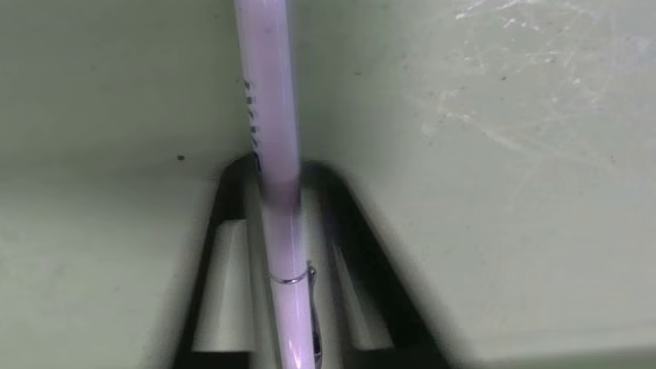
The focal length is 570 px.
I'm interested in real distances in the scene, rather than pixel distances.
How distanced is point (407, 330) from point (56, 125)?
0.270ft

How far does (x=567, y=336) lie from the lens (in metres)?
0.172

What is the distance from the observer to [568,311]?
0.166 meters

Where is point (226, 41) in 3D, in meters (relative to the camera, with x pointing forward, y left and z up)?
(0.109, 0.020, 0.028)

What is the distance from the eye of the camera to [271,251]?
15.5 cm

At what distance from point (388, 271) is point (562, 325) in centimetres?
7.4

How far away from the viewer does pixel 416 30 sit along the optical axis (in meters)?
0.114

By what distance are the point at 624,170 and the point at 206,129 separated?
9.5 centimetres

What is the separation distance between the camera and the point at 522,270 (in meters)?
0.154

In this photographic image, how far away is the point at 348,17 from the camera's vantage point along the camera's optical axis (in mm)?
111

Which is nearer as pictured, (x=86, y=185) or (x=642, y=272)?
(x=86, y=185)

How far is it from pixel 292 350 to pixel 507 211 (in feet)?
0.250

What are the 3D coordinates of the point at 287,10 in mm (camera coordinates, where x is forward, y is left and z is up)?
(108, 8, 33)

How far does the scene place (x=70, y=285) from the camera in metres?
0.138

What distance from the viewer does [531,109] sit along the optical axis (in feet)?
0.420

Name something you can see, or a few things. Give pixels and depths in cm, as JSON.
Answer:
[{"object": "slim white pen", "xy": [264, 38], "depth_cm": 10.5}]

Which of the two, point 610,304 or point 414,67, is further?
point 610,304

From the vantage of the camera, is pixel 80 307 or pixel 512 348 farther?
pixel 512 348
